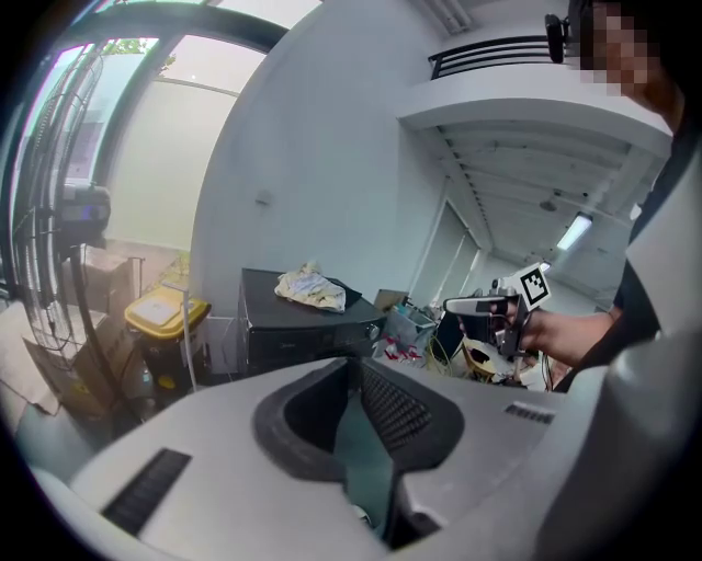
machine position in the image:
(307, 329)
